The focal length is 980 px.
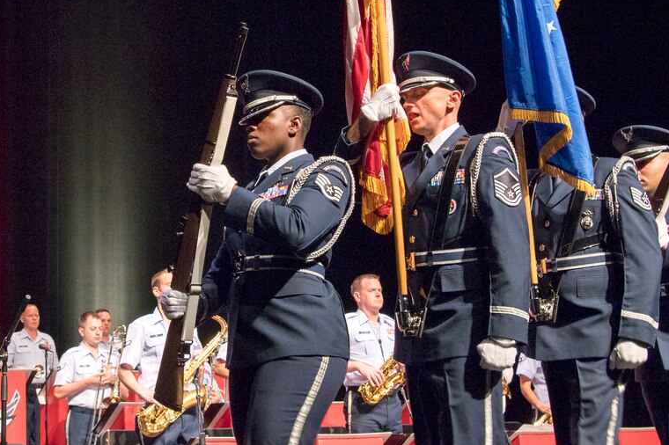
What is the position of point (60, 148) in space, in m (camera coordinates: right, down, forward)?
(-2.95, -0.80, 10.70)

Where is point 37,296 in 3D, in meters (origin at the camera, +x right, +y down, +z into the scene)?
(-3.19, 0.80, 10.68)

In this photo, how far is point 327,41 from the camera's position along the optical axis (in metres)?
10.5

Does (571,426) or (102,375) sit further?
(102,375)

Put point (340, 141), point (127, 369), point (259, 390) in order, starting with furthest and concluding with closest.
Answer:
1. point (127, 369)
2. point (340, 141)
3. point (259, 390)

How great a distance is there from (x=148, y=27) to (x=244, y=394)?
26.6 feet

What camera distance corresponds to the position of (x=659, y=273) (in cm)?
354

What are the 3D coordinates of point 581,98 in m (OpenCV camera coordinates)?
(1.18, -0.59, 4.61)

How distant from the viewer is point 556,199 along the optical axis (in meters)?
3.89

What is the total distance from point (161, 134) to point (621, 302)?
7.71 meters

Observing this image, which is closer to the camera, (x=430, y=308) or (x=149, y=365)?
(x=430, y=308)

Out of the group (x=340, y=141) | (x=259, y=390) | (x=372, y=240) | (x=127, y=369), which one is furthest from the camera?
(x=372, y=240)

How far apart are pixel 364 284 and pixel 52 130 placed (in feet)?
14.6

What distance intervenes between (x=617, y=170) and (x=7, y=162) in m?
8.39

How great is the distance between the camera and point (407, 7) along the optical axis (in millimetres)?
10258

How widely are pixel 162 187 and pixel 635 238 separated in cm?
756

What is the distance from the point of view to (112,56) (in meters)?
10.6

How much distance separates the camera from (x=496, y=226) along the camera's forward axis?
3154 millimetres

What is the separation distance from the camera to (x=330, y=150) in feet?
34.0

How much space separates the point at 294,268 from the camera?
318cm

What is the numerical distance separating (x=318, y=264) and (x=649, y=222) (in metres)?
1.30

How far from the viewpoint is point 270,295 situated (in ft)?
10.3
